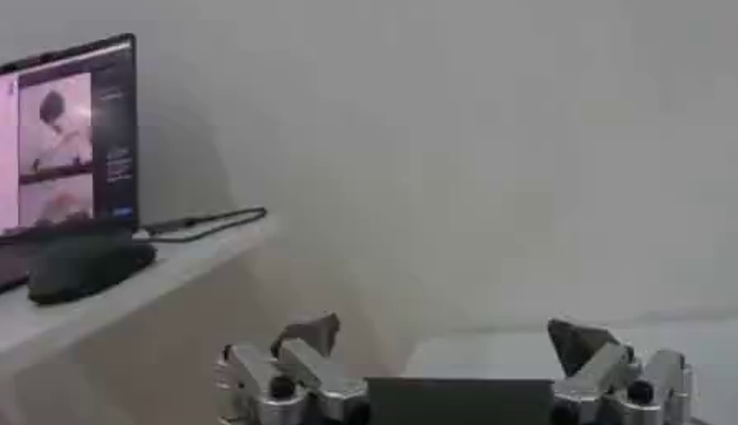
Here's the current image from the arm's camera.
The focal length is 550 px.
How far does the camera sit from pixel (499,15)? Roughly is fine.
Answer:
63 centimeters.
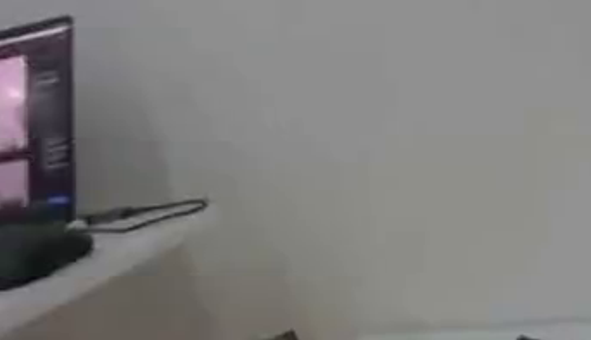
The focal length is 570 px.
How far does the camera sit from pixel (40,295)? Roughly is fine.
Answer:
44 centimeters.
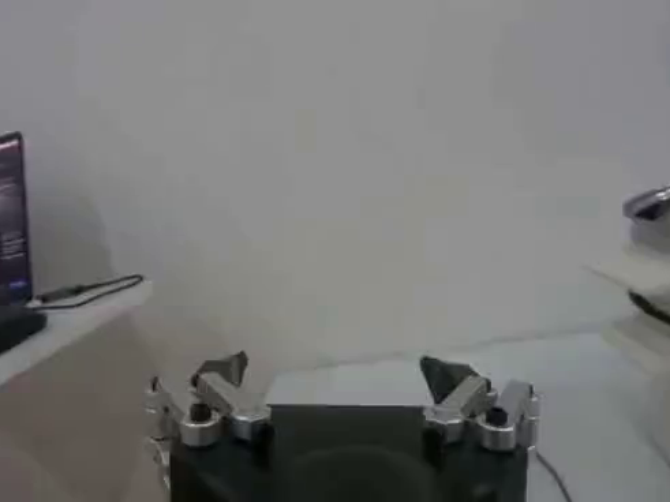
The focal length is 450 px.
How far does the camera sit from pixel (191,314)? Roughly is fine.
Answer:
77 centimeters.
